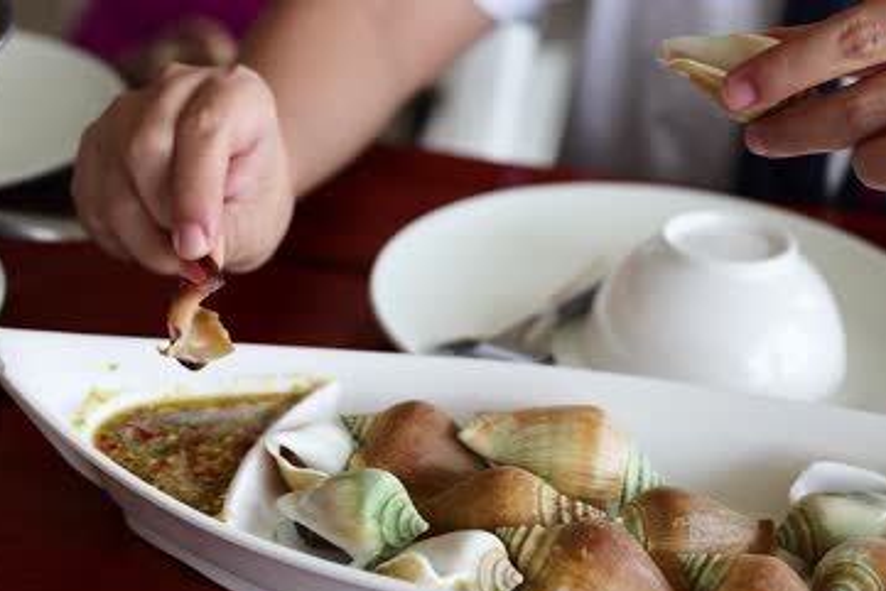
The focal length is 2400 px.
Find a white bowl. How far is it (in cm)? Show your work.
Pixel: (720, 310)
Edge pixels: (600, 295), (843, 329)
Span in the image = √((843 - 600)² + (329 - 295)²) = 245 px
Physical span ≈ 9.8 cm
Depth = focal length × physical span / span in the image = 2400 × 9.8 / 245 = 96.0 cm
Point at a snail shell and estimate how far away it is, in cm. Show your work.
Pixel: (565, 452)
Edge pixels: (467, 425), (661, 481)
Span in the image = √((661 - 467)² + (481 - 425)²) = 202 px
Physical span ≈ 7.0 cm
Depth = focal length × physical span / span in the image = 2400 × 7.0 / 202 = 83.2 cm
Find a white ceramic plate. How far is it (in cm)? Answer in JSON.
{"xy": [607, 226], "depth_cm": 109.4}
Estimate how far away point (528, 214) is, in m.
1.10
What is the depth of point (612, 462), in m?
0.83
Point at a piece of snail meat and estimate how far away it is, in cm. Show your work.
Pixel: (197, 322)
Edge pixels: (192, 369), (204, 258)
Span in the image = √((204 - 192)² + (369 - 258)²) = 112 px
Physical span ≈ 3.9 cm
Depth = focal length × physical span / span in the image = 2400 × 3.9 / 112 = 83.6 cm
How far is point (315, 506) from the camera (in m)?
0.80
